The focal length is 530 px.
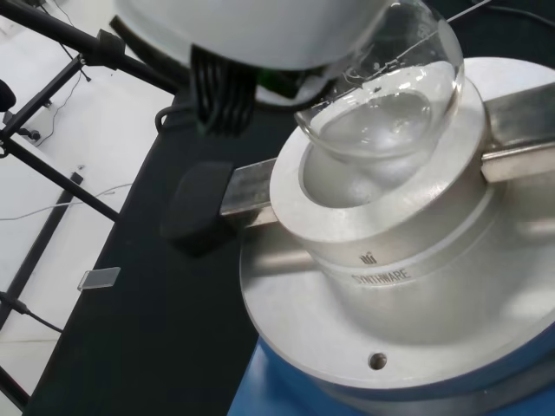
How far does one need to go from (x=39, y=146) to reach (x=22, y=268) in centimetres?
97.4

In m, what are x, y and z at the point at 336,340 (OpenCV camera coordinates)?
(0.018, 0.043, 0.174)

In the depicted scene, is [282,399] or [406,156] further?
[282,399]

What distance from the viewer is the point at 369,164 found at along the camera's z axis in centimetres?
17.2

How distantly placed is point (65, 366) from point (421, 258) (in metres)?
0.34

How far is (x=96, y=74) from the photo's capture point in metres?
2.96

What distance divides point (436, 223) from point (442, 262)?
0.01 m

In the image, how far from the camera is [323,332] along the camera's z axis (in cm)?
17.8

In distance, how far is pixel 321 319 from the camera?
0.18 m

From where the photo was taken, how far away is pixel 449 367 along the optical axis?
0.493 ft

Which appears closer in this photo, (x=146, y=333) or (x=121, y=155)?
(x=146, y=333)

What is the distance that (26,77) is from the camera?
3.12 m

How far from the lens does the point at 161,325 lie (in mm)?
376

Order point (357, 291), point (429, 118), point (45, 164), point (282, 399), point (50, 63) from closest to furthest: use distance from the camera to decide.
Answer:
point (429, 118)
point (357, 291)
point (282, 399)
point (45, 164)
point (50, 63)

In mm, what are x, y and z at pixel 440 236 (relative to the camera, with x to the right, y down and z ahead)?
(49, 8, 161)

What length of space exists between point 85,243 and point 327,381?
1884 millimetres

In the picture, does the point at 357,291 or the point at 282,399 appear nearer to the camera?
the point at 357,291

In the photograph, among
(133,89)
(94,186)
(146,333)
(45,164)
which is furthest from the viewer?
(133,89)

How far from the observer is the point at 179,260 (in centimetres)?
41.1

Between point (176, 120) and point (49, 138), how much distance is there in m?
2.48

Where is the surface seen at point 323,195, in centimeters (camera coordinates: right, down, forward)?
(1.5, -0.5, 18.3)

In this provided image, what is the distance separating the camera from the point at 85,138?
2511 millimetres
